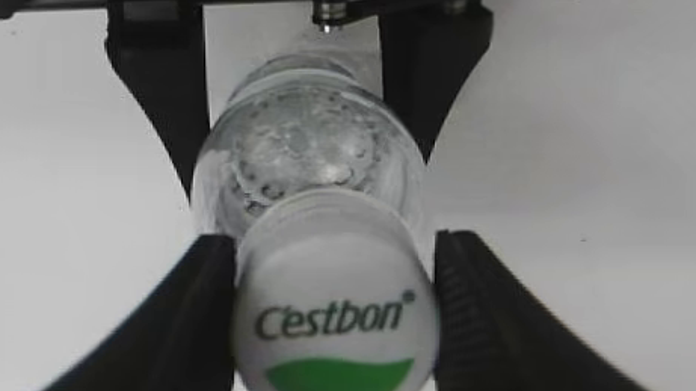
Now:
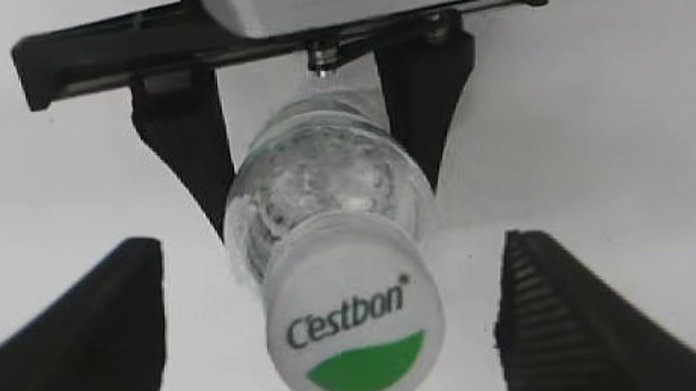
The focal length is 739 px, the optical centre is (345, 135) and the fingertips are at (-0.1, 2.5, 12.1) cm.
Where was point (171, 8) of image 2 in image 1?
out of view
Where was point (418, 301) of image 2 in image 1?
[416, 324]
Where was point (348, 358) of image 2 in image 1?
[320, 367]
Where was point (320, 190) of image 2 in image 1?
[298, 153]
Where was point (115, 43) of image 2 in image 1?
out of view
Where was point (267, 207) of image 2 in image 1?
[240, 164]
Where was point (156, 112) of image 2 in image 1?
[133, 42]
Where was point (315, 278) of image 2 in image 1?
[303, 267]
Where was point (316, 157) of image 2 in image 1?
[300, 118]
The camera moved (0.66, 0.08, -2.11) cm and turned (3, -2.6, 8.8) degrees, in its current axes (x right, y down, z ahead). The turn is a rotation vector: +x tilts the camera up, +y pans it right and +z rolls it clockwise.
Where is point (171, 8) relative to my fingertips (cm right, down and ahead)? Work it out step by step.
Same point in image 1: out of view, so can't triangulate
Estimated depth ~ 21.2 cm
Right of the camera = (x - centre x) * depth / focal length = (171 - 345) * 21.2 / 739 = -5.0 cm
Down from the camera = (y - centre y) * depth / focal length = (8 - 135) * 21.2 / 739 = -3.6 cm
From the fingertips = (right, down, depth) - fingertips = (-5.0, -3.6, 21.2) - (-0.1, 2.5, 12.1) = (-4.9, -6.1, 9.1) cm
Is that point where the fingertips would close? no
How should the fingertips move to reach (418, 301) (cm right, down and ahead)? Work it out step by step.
Same point in image 1: (416, 324)
Lens distortion: small
With the camera's turn undone = (416, 324) rotated by (-3, 2.6, -8.8) degrees = (483, 351)
Parallax in x = 483 - 418 = 65 px
Pixels from centre = 483 - 345 = 138 px
Depth = (focal length * move right - pixels from centre * move ahead) / parallax = (739 * 0.66 - 138 * (-2.11)) / 65 = (487.74 - (-291.18)) / 65 = 778.92 / 65 = 12.0 cm
Right of the camera = (x - centre x) * depth / focal length = (418 - 345) * 12.0 / 739 = 1.2 cm
Down from the camera = (y - centre y) * depth / focal length = (301 - 135) * 12.0 / 739 = 2.7 cm
From the fingertips = (right, down, depth) - fingertips = (1.2, 2.7, 12.0) - (-0.1, 2.5, 12.1) = (1.3, 0.2, -0.1) cm
Is that point where the fingertips would close? yes
